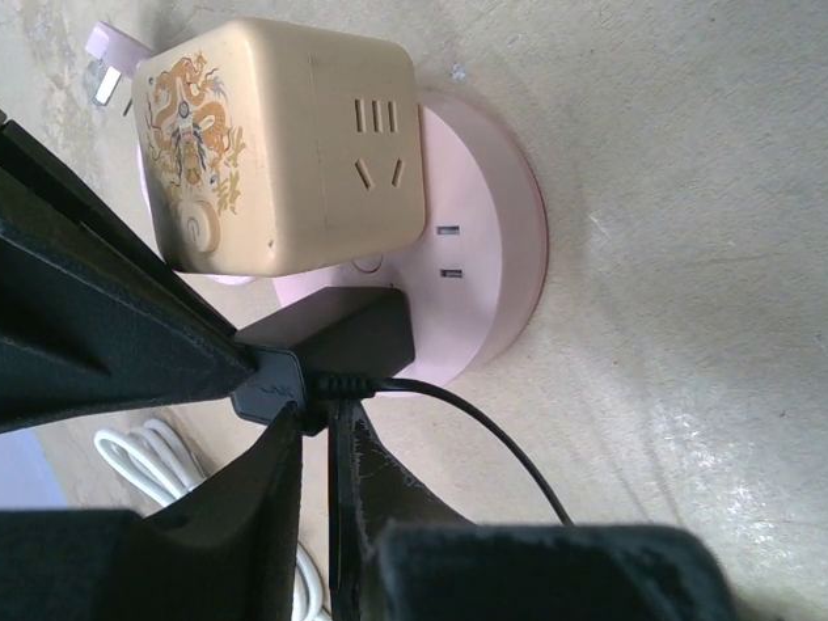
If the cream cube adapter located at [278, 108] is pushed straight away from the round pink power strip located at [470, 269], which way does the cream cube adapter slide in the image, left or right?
left

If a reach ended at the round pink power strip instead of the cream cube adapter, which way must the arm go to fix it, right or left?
left

